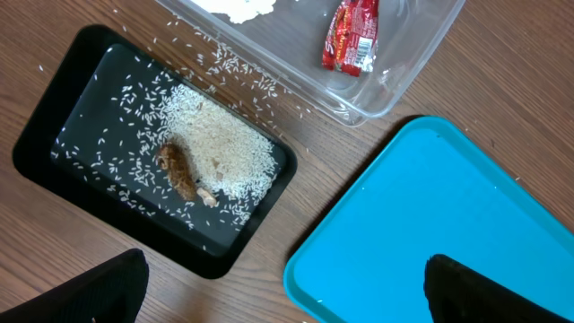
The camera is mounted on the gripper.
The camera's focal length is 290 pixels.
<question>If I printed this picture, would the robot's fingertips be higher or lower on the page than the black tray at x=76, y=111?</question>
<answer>lower</answer>
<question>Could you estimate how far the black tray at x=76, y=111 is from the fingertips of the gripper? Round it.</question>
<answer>approx. 14in</answer>
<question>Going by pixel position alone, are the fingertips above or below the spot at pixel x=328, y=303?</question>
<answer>above</answer>
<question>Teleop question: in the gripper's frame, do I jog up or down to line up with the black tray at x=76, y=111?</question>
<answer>down</answer>
